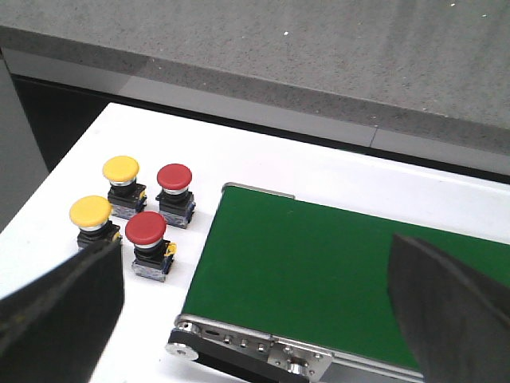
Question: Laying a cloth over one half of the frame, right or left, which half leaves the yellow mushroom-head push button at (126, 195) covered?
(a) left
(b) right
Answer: a

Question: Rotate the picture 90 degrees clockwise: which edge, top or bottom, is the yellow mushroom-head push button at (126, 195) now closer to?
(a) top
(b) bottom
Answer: a

